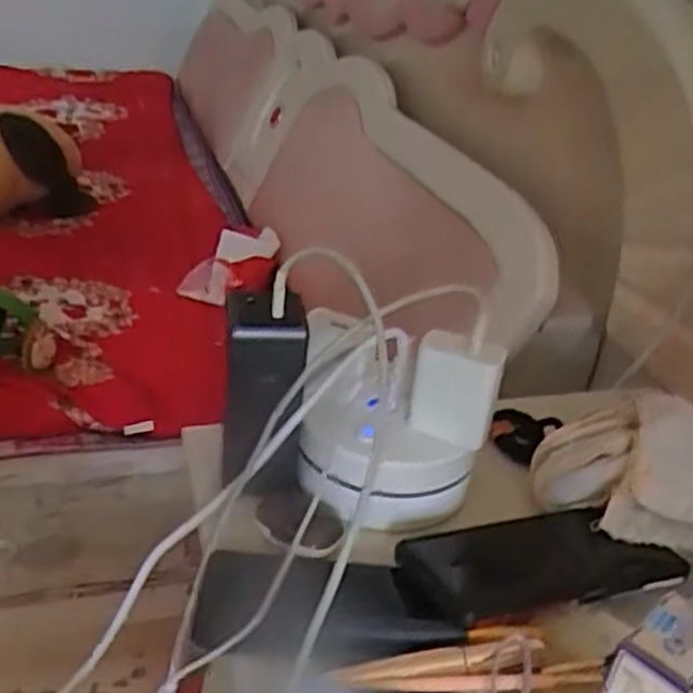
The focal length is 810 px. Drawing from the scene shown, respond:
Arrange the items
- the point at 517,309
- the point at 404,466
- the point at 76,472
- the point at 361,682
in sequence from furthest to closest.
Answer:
the point at 76,472
the point at 517,309
the point at 404,466
the point at 361,682

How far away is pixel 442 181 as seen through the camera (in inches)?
57.03

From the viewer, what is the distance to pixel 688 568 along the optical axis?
0.494 m

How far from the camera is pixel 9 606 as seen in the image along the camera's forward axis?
1.020 meters

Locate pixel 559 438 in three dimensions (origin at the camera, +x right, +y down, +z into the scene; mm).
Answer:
(148, 64, 564)

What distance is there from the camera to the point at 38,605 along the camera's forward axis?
103.2cm

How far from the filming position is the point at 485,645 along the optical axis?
0.420 metres

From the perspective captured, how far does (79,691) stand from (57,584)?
0.153 meters

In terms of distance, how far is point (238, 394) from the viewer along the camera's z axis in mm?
488

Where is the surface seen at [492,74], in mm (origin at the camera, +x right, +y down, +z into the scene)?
(181, -338, 1003)

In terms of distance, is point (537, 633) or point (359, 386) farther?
point (359, 386)

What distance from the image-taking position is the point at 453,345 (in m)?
0.498

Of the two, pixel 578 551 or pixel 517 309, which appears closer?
pixel 578 551

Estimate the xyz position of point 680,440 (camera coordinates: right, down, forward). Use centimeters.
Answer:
(21.0, 5.9, 51.4)

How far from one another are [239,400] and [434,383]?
121 millimetres

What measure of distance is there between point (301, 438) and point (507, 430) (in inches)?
7.00

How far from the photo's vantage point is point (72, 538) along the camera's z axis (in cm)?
101.9

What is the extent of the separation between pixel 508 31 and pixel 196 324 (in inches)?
24.14

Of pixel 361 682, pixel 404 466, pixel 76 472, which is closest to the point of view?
pixel 361 682

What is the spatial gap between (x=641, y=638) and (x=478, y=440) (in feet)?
0.680

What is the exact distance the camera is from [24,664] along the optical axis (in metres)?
1.038

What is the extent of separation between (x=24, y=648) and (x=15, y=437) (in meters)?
0.289

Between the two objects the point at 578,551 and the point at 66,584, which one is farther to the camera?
the point at 66,584
